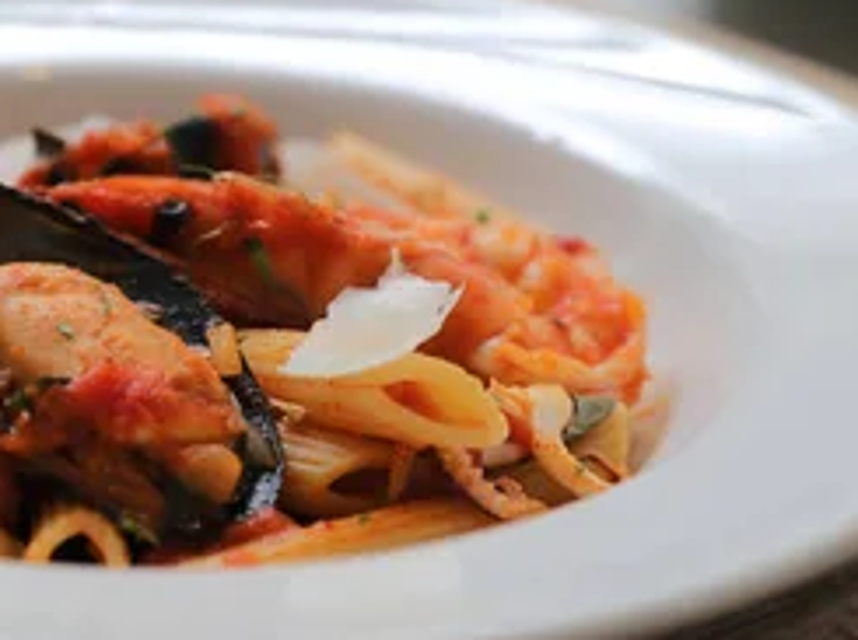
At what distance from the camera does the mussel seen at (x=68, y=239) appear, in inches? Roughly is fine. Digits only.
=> 26
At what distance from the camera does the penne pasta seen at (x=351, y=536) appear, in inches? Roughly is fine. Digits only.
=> 24
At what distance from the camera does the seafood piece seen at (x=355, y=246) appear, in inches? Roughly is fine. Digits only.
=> 26
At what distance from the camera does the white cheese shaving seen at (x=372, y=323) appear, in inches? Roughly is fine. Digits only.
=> 25
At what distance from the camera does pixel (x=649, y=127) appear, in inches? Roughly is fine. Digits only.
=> 29
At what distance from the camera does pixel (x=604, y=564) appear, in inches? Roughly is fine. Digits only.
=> 22
